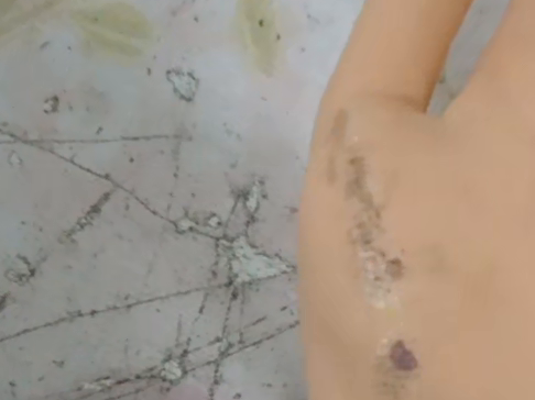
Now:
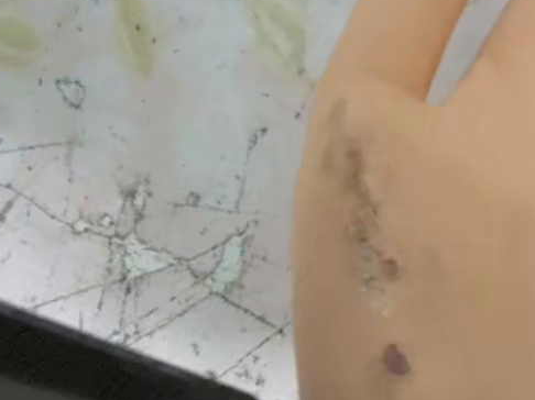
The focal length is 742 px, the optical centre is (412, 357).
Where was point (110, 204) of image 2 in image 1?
[219, 204]
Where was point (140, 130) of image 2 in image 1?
[257, 128]
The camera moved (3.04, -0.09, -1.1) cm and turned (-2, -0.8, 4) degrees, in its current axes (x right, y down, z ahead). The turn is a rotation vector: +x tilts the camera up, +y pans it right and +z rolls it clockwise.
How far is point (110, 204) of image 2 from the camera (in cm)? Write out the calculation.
Same point in image 1: (219, 204)
Lens distortion: small, but non-square pixels can throw off triangulation
Estimated depth ≈ 18.8 cm
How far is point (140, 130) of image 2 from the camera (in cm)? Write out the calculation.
Same point in image 1: (257, 128)
Lens distortion: small, but non-square pixels can throw off triangulation
Estimated depth ≈ 18.7 cm
